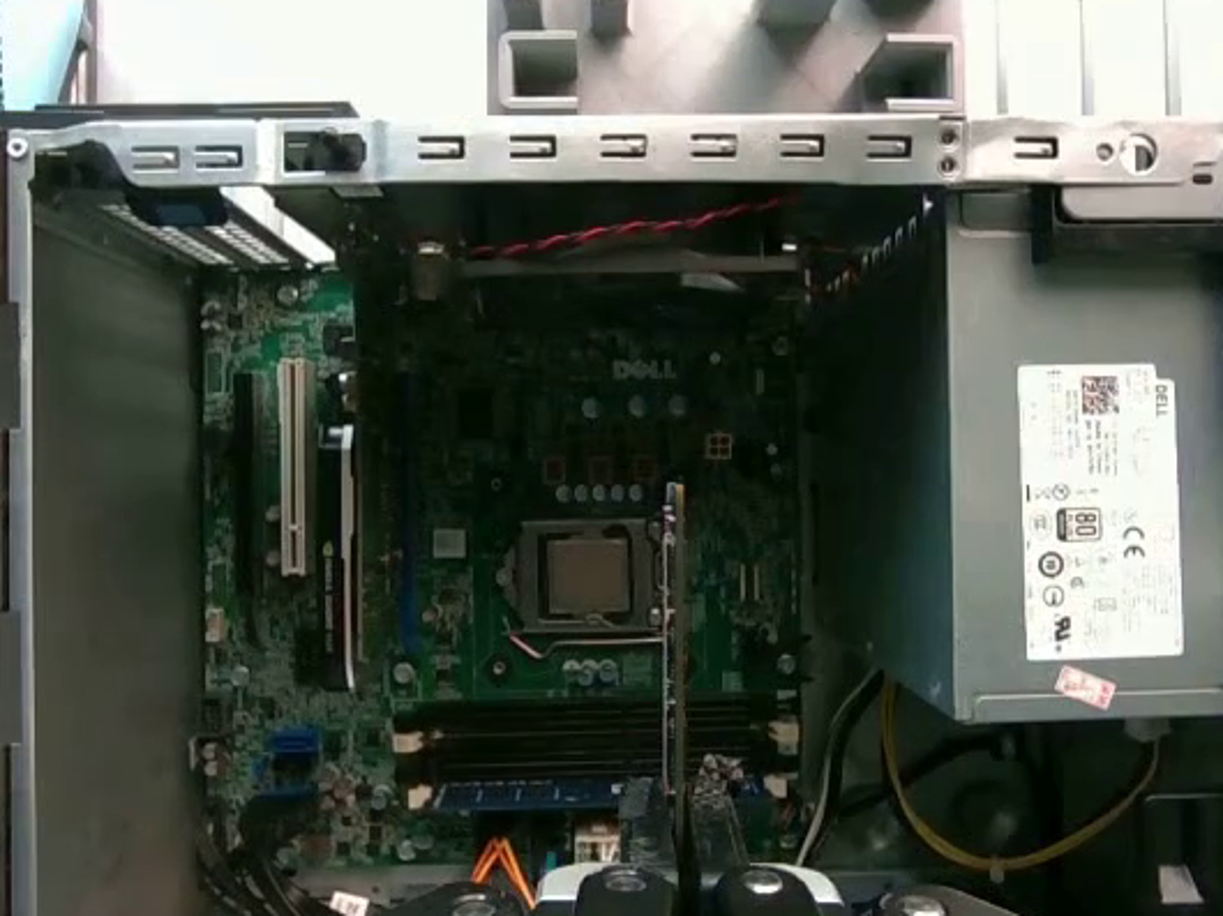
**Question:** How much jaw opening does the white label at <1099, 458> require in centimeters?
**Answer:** 4.2

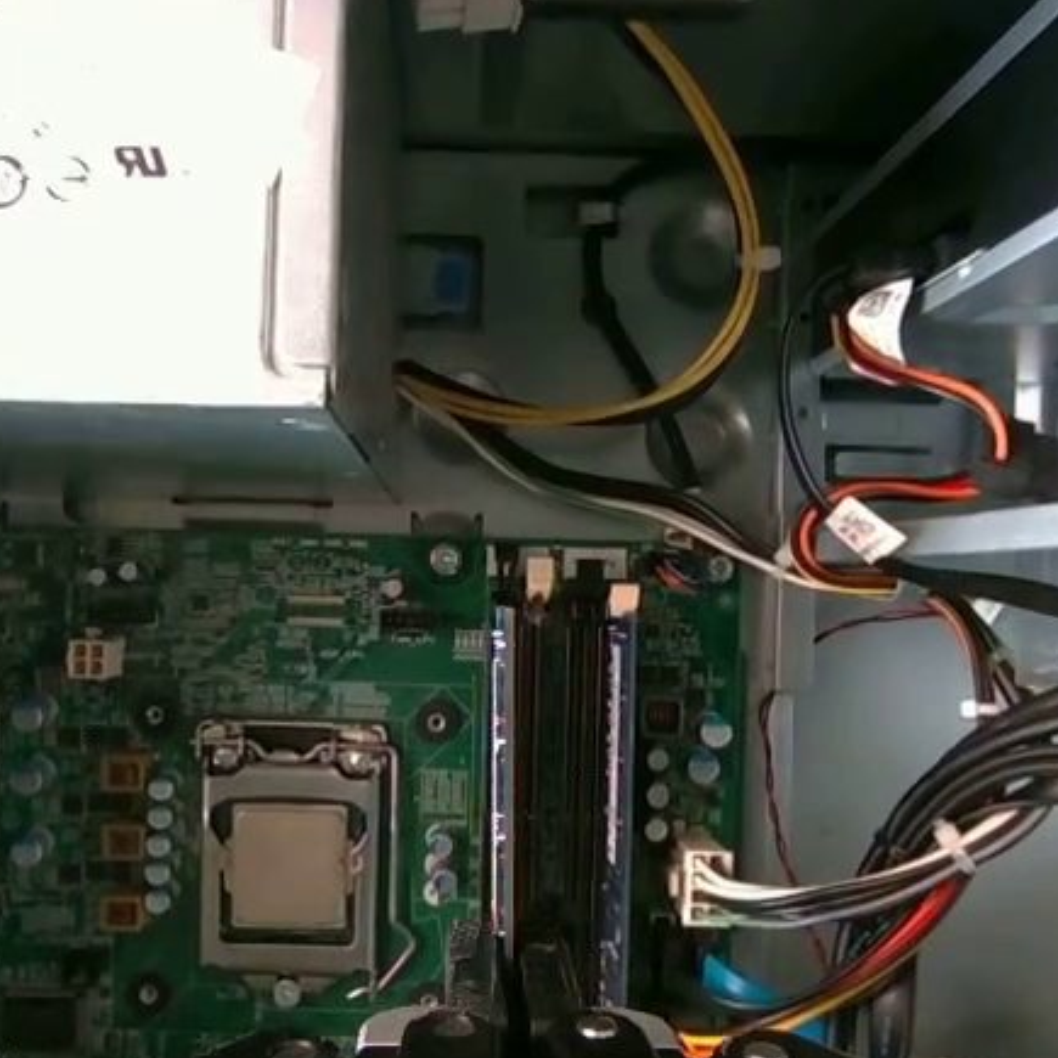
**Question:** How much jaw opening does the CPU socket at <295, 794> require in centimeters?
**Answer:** 4.7

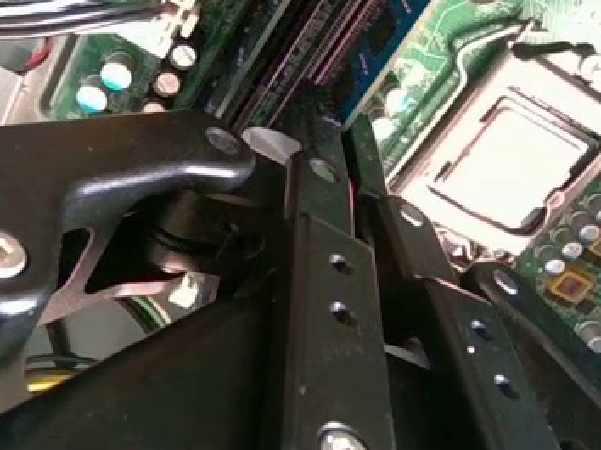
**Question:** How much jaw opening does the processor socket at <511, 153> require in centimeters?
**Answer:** 5.5

